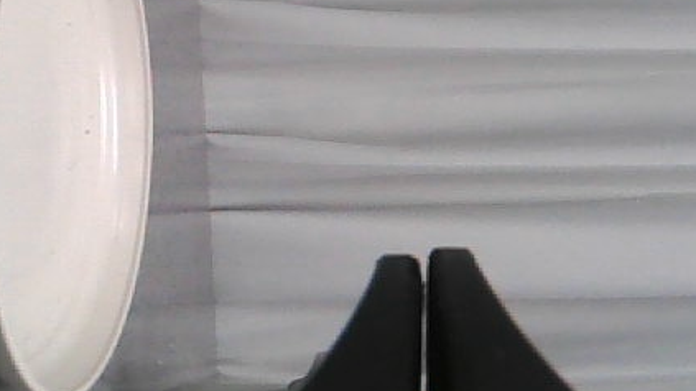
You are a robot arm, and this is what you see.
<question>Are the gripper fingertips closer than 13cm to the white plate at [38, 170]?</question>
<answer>Nope</answer>
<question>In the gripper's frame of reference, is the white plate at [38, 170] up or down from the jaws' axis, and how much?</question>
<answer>Down 8.4cm</answer>
